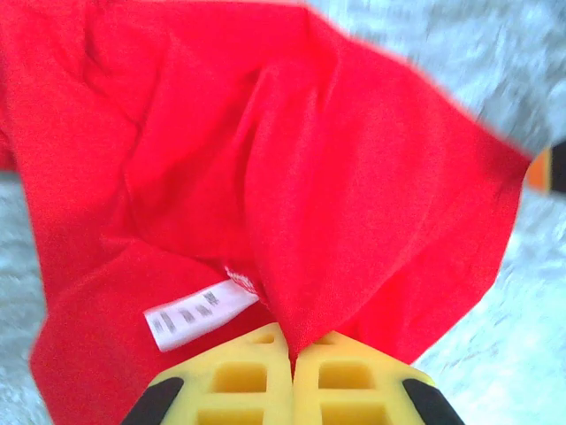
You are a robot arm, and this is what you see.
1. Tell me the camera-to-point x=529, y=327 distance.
266 mm
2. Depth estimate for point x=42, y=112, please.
225 mm
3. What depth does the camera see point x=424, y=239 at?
258 mm
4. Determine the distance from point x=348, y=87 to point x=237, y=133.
99 mm
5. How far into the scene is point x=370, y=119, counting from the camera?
259 mm
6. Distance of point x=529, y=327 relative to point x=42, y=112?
384 mm
